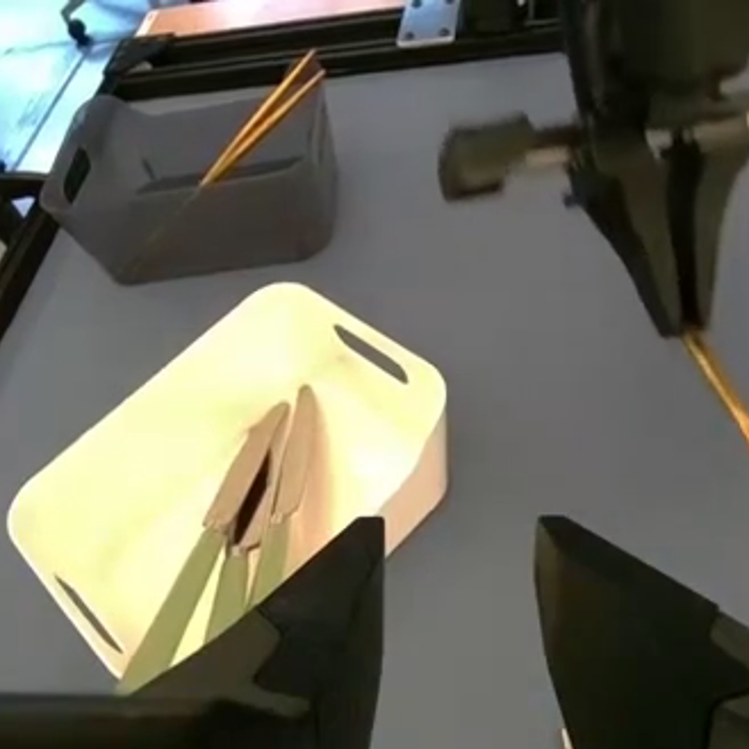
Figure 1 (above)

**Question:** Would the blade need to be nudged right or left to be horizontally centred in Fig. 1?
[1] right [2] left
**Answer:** [1]

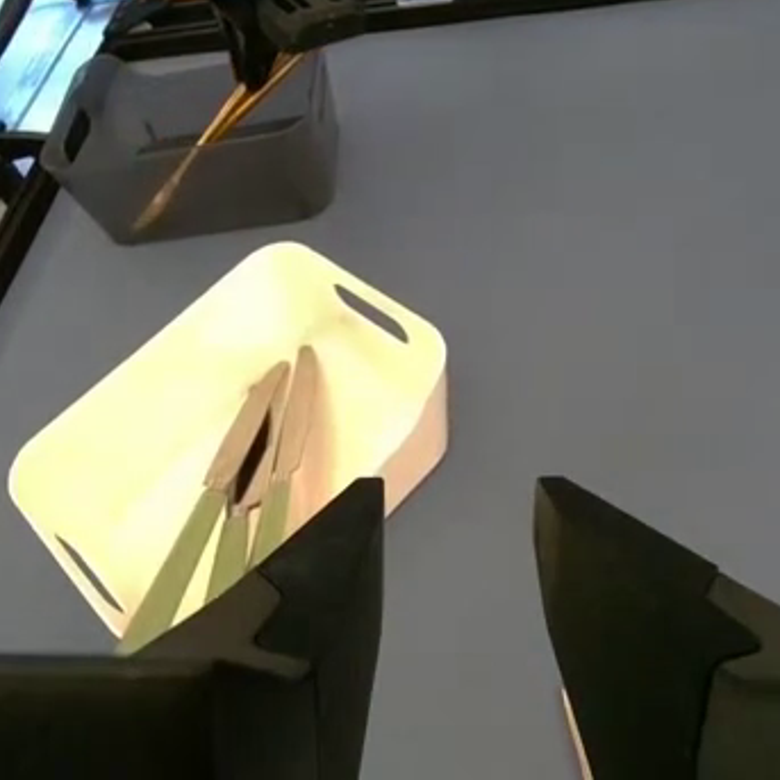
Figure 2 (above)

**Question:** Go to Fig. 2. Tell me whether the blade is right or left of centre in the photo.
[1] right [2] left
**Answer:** [2]

